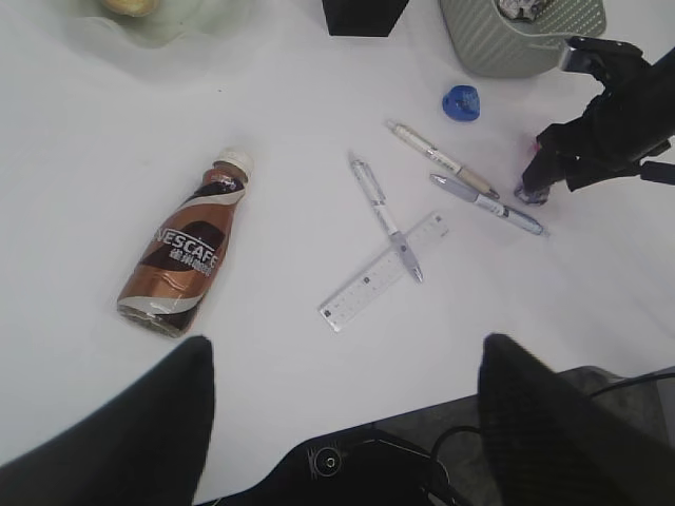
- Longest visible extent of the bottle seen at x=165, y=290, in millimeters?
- 165 mm
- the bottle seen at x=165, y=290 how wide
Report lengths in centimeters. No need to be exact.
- 5 cm
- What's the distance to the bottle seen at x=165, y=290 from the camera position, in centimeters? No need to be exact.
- 38 cm
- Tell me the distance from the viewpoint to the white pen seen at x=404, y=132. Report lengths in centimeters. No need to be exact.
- 55 cm
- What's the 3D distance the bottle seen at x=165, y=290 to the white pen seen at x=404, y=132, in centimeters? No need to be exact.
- 30 cm
